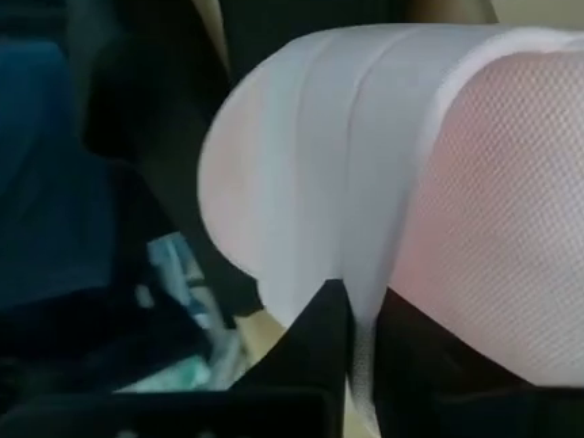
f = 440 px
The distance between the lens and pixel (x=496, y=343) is 0.144 metres.
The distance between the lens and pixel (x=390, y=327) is 0.078 metres.
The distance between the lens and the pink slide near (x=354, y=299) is 0.093 metres.
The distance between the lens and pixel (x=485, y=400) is 0.043 metres.
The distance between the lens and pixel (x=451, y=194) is 0.136 metres.
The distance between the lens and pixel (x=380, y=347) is 0.082 metres.
